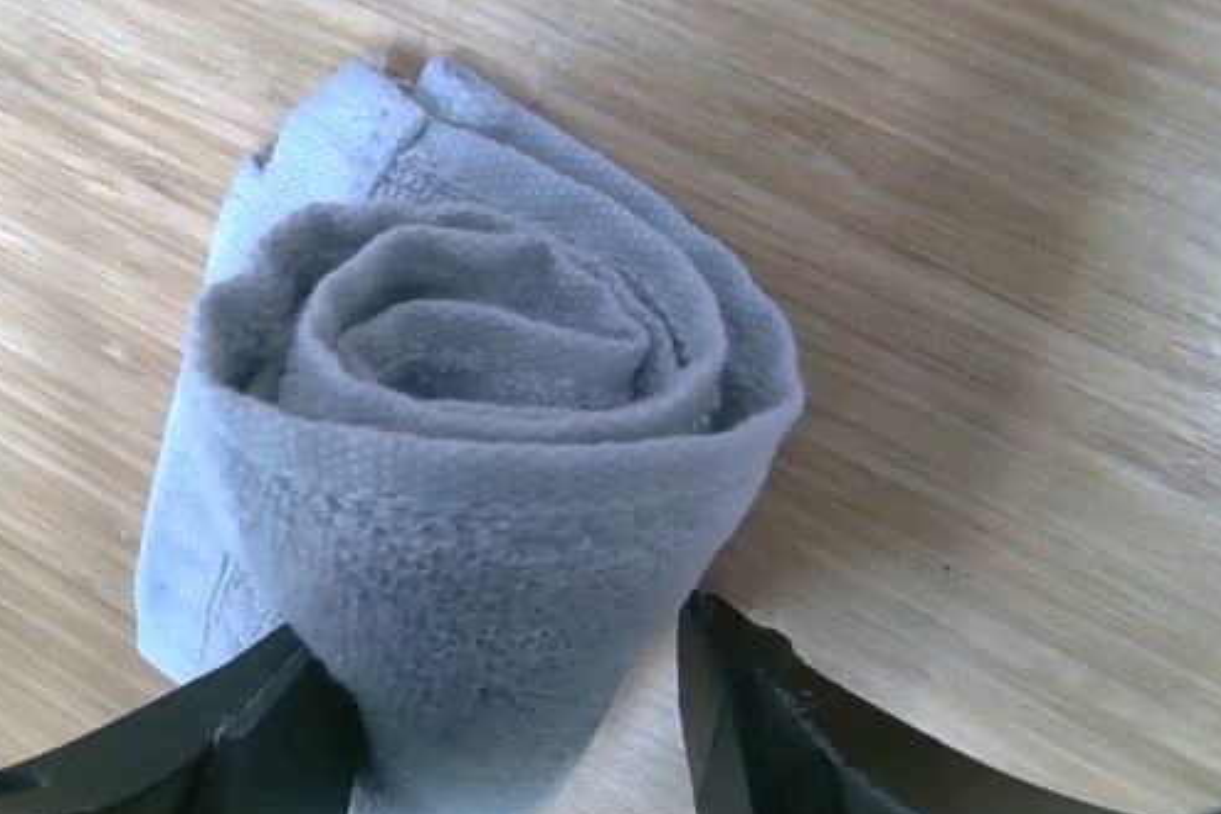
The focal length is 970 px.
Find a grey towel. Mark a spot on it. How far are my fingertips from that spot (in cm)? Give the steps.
Where the fingertips would meet: pixel (520, 606), depth: about 14.9 cm
Grey towel: pixel (504, 299), depth: about 11.6 cm
Forward = object depth - fingertip depth = 11.6 - 14.9 = -3.3 cm
Right of the fingertips: about -0.1 cm
Down from the fingertips: about -4.1 cm
Straight-line distance = sqrt(forward^2 + right^2 + down^2) = sqrt((-3.3)^2 + (-0.1)^2 + (-4.1)^2) = 5.3 cm
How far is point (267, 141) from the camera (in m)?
0.140
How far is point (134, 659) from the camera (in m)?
0.241
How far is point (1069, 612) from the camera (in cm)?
12.7
